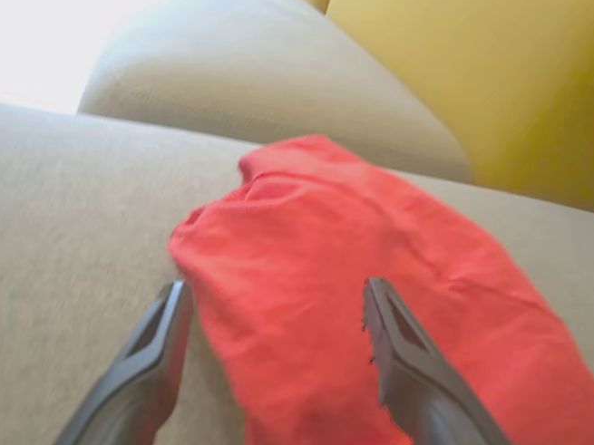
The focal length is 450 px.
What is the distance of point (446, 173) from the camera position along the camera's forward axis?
676mm

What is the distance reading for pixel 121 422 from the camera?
0.222ft

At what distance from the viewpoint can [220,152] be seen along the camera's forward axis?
0.345 m

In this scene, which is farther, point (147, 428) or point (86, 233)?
point (86, 233)

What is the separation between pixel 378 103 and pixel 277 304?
57.3 centimetres

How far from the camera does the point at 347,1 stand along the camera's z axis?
4.168 ft

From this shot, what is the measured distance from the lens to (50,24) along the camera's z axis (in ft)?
4.873

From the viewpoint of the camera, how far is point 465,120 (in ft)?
2.467

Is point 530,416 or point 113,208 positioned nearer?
point 530,416

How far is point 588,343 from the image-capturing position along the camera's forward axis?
280 millimetres

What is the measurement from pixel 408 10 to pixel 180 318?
3.392ft

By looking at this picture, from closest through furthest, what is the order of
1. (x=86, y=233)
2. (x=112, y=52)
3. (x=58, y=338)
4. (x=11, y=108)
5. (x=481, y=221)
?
(x=58, y=338) → (x=86, y=233) → (x=11, y=108) → (x=481, y=221) → (x=112, y=52)

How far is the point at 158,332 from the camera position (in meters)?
0.086

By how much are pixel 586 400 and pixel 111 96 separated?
21.11 inches

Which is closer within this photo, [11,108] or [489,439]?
[489,439]

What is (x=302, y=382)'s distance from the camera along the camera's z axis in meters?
0.131

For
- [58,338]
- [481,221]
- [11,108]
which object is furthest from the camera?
[481,221]

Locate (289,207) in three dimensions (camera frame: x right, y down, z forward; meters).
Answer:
(-0.003, -0.006, 0.167)

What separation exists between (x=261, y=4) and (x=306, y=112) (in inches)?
21.10

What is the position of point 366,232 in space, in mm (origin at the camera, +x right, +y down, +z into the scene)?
(26, 4, 168)

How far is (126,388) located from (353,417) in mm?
79

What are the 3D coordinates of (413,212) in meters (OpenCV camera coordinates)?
(0.051, -0.005, 0.199)

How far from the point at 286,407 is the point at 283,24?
35.03 inches
